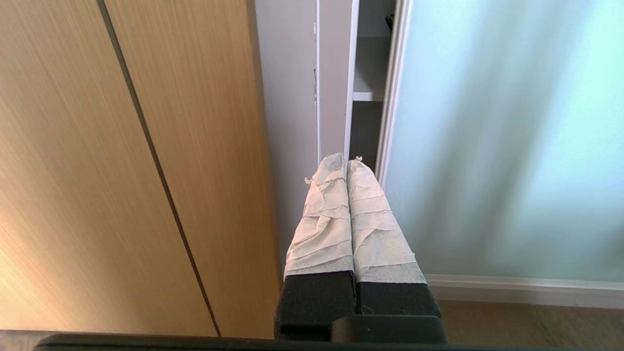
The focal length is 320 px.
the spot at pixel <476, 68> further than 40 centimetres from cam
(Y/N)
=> Y
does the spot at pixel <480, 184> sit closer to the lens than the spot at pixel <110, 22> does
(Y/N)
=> N
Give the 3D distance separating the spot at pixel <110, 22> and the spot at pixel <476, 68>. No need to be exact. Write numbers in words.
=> forty-eight centimetres
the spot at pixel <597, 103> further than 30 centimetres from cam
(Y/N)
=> Y
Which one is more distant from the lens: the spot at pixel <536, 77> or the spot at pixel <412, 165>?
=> the spot at pixel <412, 165>
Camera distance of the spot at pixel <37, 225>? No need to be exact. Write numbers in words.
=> fifty centimetres
